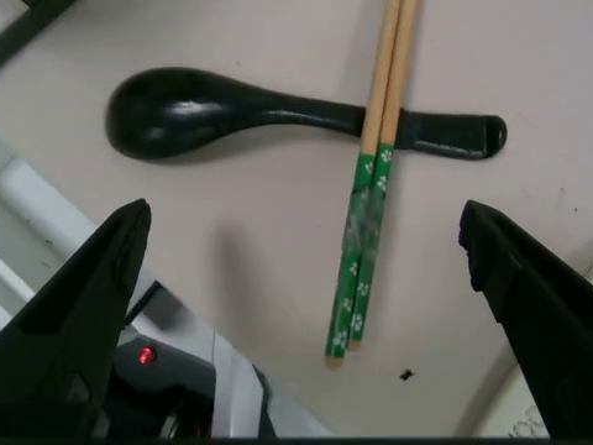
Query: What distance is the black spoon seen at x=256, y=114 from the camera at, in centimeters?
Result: About 15.5 centimeters.
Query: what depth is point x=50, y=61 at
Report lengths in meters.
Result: About 0.184 meters.
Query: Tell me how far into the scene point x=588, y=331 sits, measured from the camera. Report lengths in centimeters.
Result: About 7.6 centimeters.
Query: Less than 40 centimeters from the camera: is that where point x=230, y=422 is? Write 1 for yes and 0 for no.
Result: 0
